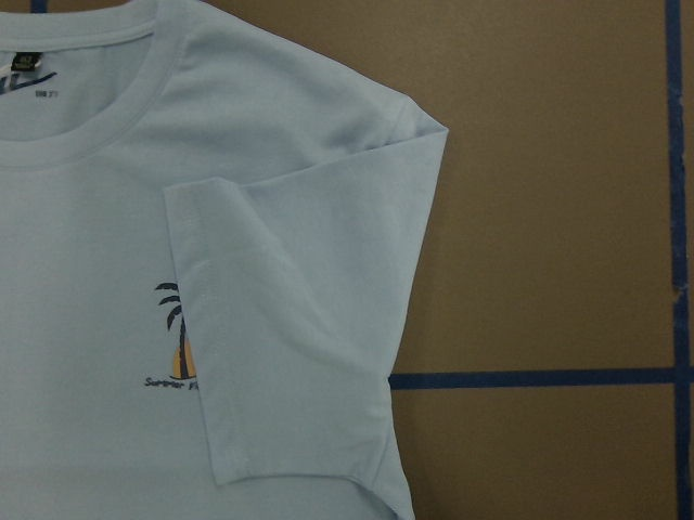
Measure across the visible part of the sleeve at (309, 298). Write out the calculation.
Real size: about 13.4 cm
Edge pixels: (179, 287), (406, 307)
Size in the image = sqrt((406 - 179)^2 + (307 - 287)^2) = 228 px
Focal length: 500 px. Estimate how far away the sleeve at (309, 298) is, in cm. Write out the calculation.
Distance from the camera = focal length * real size / size in the image = 500 * 13.4 / 228 = 29.4 cm
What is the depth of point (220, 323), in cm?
29.5
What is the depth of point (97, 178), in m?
0.300
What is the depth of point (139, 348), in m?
0.295
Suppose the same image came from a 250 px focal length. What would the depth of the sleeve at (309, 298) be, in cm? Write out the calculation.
Distance from the camera = focal length * real size / size in the image = 250 * 13.4 / 228 = 14.7 cm
